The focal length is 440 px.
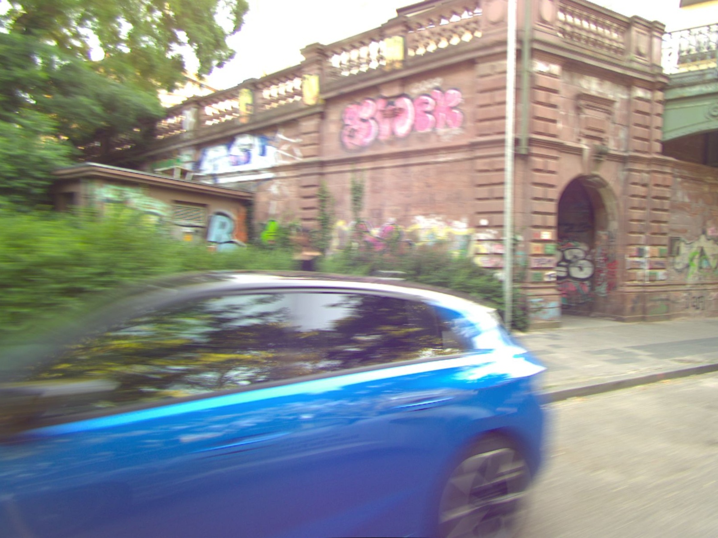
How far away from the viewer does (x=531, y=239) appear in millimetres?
10049

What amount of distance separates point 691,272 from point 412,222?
8783mm

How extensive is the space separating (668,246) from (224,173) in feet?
44.8

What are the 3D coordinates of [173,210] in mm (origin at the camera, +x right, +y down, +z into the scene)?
(-5053, -1541, 12370)

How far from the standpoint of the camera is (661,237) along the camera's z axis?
11.8 metres

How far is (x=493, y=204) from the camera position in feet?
32.9

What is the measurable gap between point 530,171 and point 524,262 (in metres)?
2.01

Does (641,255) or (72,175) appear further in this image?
(641,255)

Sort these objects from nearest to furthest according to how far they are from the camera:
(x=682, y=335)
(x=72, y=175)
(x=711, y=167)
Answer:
(x=682, y=335) < (x=72, y=175) < (x=711, y=167)

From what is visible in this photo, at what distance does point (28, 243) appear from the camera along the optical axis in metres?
6.31

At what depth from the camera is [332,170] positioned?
1263 centimetres

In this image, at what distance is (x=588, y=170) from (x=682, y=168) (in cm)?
399

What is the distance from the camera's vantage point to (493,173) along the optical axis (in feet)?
33.0

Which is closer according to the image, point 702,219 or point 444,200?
point 444,200

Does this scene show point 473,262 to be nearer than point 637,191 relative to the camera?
Yes

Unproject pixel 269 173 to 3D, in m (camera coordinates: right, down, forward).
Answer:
(-2.72, -2.80, 13.69)

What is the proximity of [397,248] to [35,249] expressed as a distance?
7.63 metres

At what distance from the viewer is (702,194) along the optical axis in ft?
41.8

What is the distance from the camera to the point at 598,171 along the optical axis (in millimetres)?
11094

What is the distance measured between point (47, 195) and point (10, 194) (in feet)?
4.04

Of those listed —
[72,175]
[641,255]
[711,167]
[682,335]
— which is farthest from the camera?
[711,167]

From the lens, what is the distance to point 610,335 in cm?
909

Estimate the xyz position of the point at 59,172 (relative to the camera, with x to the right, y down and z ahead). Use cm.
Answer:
(-696, -216, 1068)
